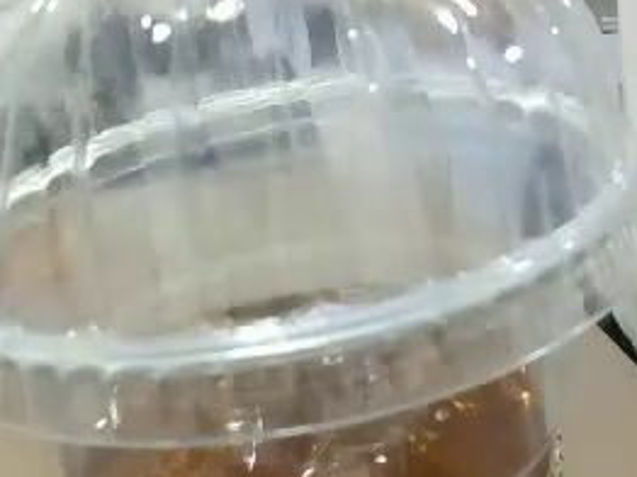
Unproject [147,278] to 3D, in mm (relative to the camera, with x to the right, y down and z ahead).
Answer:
(-16, 4, 82)

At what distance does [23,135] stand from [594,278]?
2.32 inches

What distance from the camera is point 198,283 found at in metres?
0.081

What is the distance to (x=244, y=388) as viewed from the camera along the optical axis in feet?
0.250

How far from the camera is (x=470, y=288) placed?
0.264ft

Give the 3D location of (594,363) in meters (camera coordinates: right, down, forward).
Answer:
(0.121, 0.054, 0.370)

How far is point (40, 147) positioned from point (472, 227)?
0.142 feet

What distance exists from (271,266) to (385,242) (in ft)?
0.036

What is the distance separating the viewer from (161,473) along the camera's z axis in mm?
88

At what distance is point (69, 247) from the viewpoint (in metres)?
0.083

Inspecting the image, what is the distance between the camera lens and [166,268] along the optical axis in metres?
0.082

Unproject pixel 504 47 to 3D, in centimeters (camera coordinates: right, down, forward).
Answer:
(1.9, -2.0, 8.7)

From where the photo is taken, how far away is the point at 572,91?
89mm

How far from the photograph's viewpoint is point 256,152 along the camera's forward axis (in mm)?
82

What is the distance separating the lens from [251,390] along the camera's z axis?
0.076 metres

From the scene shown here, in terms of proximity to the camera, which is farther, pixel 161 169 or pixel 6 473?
pixel 6 473

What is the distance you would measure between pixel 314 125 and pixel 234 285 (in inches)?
0.66

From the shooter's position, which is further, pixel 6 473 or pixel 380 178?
pixel 6 473

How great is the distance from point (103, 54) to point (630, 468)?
27.4cm

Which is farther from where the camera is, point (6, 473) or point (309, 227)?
point (6, 473)
